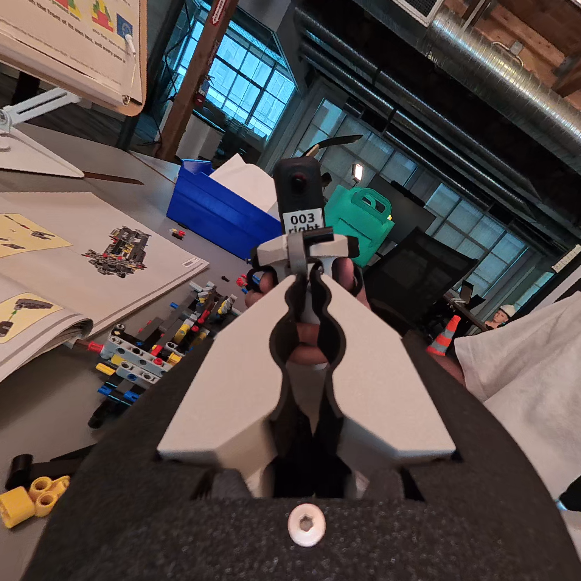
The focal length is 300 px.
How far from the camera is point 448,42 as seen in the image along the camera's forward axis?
2.987 m

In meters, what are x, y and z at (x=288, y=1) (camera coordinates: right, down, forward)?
(0.003, -4.272, 4.928)

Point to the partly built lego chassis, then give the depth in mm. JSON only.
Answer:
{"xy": [145, 354], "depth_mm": 222}

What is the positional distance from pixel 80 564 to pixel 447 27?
4.094m

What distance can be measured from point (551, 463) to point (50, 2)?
2.212ft

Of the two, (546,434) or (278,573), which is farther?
(546,434)

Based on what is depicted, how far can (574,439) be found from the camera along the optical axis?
231 millimetres

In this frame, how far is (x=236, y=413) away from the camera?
0.235 ft

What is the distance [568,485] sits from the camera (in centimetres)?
21.4

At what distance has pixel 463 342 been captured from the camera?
0.408 meters

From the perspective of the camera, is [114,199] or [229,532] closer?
[229,532]

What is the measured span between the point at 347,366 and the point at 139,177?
0.735 metres

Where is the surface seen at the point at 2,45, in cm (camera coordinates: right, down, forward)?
(-26.7, -22.6, 32.4)

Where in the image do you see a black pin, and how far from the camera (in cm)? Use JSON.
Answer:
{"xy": [319, 234], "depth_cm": 15.6}

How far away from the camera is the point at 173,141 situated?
422.5 cm

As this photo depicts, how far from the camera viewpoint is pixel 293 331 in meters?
0.111

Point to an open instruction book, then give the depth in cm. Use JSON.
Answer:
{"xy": [46, 264], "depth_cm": 28.7}

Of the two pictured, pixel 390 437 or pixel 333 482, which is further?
pixel 333 482

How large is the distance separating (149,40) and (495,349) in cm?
660.0

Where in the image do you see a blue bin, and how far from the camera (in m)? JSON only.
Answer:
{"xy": [219, 213], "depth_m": 0.569}

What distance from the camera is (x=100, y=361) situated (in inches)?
9.12
